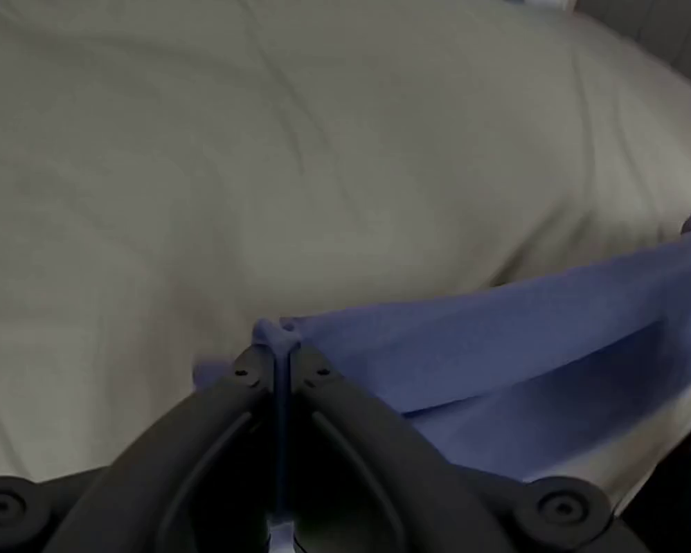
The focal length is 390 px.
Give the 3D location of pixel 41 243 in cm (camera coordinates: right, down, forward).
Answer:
(-23.3, -1.3, 24.4)

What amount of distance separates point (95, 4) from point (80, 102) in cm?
36.2

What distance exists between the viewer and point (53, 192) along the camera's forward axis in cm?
26.7

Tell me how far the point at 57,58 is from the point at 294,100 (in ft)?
1.11

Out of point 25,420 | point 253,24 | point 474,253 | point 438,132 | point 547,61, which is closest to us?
point 25,420

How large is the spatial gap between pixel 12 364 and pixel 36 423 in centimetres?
4.5

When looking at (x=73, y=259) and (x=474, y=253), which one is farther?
(x=474, y=253)

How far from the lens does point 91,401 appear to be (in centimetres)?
20.7

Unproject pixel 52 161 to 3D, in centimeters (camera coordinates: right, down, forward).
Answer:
(-26.9, -9.4, 28.2)

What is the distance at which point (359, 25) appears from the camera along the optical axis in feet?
1.83

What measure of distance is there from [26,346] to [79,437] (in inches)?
2.92

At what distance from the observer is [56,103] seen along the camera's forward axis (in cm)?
31.9

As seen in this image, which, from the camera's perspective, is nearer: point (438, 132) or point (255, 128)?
point (255, 128)

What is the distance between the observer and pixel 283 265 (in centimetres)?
28.7

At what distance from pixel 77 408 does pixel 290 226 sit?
20.4 centimetres

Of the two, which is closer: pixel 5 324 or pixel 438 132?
pixel 5 324

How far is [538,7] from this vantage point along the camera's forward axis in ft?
3.24

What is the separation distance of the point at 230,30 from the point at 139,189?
0.34 m

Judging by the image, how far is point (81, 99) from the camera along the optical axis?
1.080 ft

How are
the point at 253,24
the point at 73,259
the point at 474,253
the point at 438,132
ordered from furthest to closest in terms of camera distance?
the point at 253,24, the point at 438,132, the point at 474,253, the point at 73,259

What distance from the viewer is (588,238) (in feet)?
1.24

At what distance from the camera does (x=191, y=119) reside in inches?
13.58

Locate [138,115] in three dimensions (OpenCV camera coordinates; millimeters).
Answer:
(-208, -156, 334)
